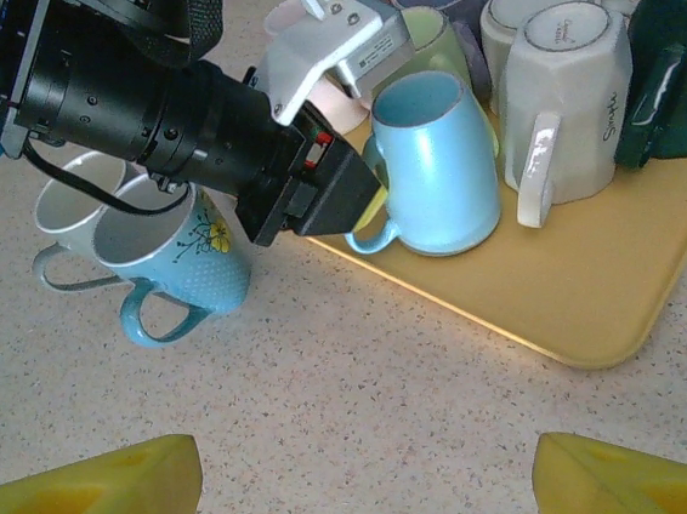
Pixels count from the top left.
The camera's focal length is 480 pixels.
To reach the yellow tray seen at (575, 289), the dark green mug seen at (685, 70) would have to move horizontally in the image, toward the left.
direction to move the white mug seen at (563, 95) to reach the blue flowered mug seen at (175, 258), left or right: left
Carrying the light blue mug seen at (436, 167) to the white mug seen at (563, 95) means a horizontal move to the right in the frame.
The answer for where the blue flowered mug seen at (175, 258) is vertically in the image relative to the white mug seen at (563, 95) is down.
